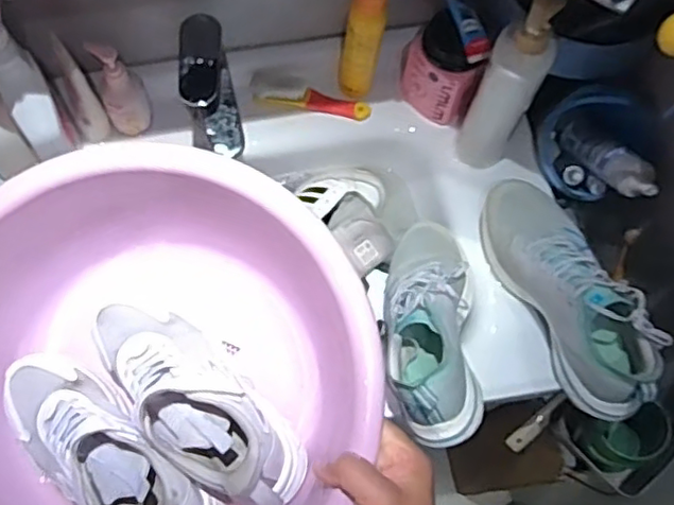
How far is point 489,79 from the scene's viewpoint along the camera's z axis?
0.76 metres

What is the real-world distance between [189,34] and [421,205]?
381mm

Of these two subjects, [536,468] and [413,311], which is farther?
[536,468]

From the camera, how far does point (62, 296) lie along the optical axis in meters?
0.62

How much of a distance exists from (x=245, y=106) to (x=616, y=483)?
2.331 ft

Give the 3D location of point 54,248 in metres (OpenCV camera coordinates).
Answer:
(-0.261, -0.003, 0.587)

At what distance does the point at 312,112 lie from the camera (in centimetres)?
88.6

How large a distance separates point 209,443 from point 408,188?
0.51 metres

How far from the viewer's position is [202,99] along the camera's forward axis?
0.72 metres

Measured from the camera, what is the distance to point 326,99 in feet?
2.90

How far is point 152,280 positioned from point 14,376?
15.5 centimetres

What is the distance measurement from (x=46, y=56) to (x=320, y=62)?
1.132ft

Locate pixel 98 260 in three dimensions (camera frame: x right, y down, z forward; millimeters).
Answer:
(-241, 8, 641)

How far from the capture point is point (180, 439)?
534mm

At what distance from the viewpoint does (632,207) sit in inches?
35.39

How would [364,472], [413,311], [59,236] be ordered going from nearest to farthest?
[364,472] → [59,236] → [413,311]

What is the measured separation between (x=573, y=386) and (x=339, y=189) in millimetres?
378

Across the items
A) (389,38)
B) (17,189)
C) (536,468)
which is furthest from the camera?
(536,468)

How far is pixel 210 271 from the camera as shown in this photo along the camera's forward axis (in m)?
0.64

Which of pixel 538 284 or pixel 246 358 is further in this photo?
pixel 538 284

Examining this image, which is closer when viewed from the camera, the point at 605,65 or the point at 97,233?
the point at 97,233

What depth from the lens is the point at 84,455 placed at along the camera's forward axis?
533mm

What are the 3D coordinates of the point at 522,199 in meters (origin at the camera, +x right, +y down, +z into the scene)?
(0.217, -0.060, 0.802)
